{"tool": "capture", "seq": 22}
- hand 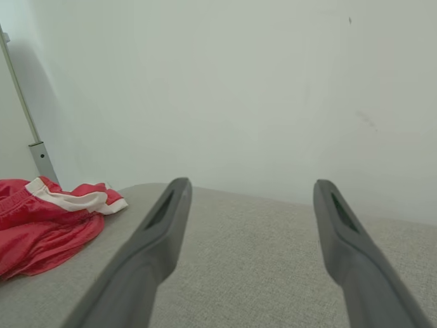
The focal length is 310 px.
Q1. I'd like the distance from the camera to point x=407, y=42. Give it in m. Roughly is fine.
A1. approx. 0.42 m

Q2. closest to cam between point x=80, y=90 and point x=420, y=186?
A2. point x=420, y=186

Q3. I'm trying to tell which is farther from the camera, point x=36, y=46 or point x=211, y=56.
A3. point x=36, y=46

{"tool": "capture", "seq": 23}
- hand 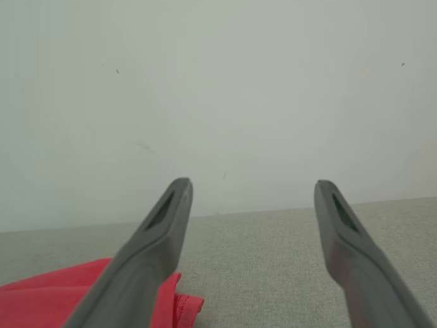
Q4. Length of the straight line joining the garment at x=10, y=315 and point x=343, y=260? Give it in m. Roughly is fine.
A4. approx. 0.28 m

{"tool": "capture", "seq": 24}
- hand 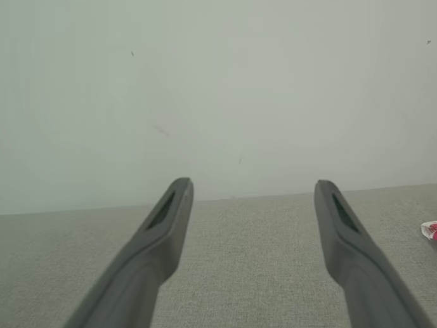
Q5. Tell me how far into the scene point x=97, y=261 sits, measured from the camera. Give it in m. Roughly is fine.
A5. approx. 0.38 m

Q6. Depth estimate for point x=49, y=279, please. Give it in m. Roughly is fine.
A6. approx. 0.36 m

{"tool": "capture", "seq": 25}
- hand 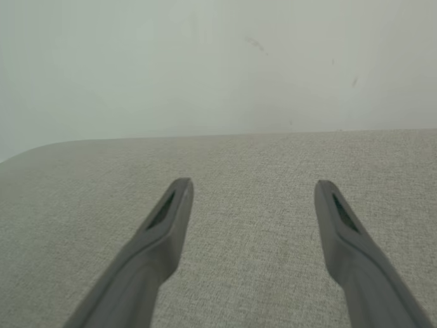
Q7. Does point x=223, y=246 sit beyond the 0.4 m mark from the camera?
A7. no

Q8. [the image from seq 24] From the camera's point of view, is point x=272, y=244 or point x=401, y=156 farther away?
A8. point x=401, y=156

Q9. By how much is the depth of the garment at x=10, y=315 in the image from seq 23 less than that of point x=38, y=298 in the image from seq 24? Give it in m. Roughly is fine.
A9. 0.07 m

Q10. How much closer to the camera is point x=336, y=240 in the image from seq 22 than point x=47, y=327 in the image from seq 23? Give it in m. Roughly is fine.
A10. 0.17 m

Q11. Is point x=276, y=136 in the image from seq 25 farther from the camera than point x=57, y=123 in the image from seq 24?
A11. no

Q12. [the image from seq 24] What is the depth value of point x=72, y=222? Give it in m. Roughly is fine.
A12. approx. 0.50 m

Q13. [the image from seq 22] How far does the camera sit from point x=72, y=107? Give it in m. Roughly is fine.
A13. approx. 1.09 m

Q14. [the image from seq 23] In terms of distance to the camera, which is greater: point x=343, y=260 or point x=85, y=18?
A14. point x=85, y=18

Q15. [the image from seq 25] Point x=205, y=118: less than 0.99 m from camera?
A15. yes

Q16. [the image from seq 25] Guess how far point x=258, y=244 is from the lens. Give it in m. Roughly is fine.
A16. approx. 0.21 m

